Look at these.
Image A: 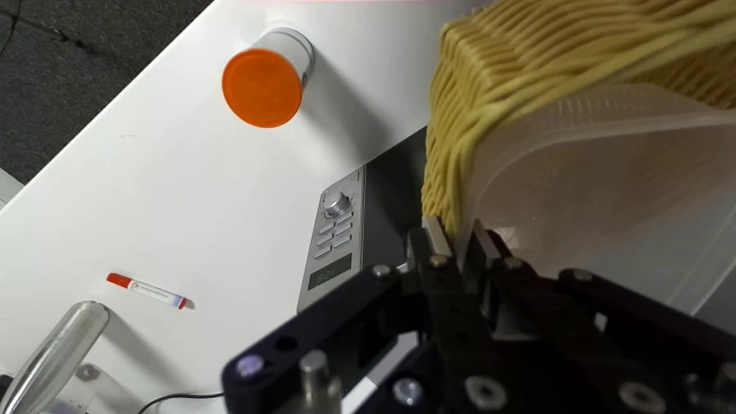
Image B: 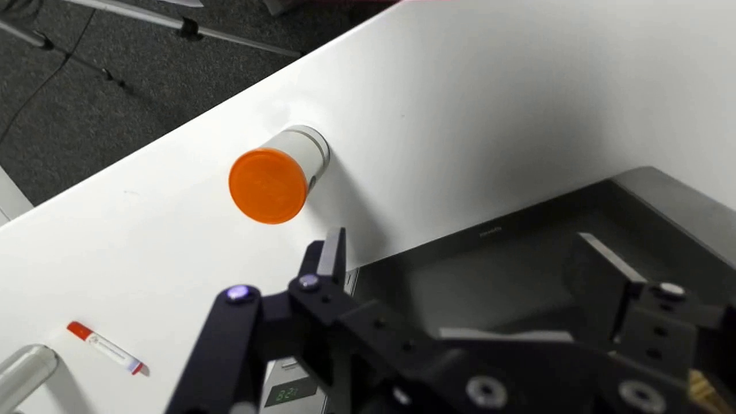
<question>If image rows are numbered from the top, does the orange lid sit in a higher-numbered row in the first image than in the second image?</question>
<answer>No</answer>
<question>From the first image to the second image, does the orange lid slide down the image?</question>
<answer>Yes</answer>
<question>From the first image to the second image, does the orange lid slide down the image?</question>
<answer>Yes</answer>
